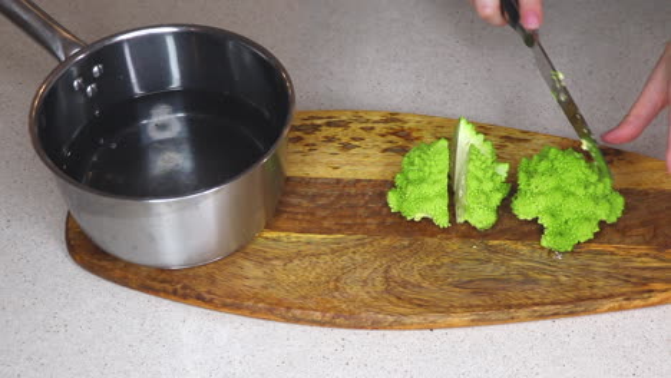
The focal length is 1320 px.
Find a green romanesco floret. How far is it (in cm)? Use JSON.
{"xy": [565, 196], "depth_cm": 82.0}
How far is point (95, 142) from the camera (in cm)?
85.7
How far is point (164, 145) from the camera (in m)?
0.87
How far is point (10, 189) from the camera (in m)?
0.89
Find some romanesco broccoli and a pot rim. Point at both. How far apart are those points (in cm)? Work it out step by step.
Romanesco broccoli: pixel (476, 178), depth ≈ 82.7 cm
Pot rim: pixel (132, 36), depth ≈ 85.5 cm
Gap across the image ≈ 23.9 cm
Depth gap = 85.5 - 82.7 = 2.8 cm
Total distance = √(gap across the image² + depth gap²) = √(23.9² + 2.8²) = 24.1 cm
